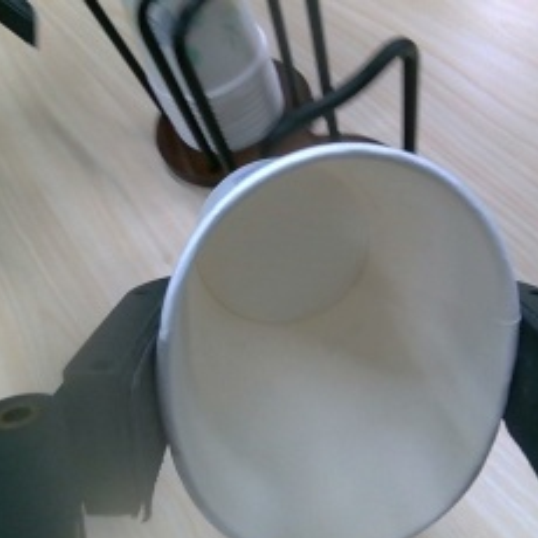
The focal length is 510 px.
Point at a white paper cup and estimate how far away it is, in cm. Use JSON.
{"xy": [342, 314], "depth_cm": 15.4}
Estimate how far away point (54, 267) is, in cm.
31.7
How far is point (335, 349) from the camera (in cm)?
14.2
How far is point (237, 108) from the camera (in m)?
0.290
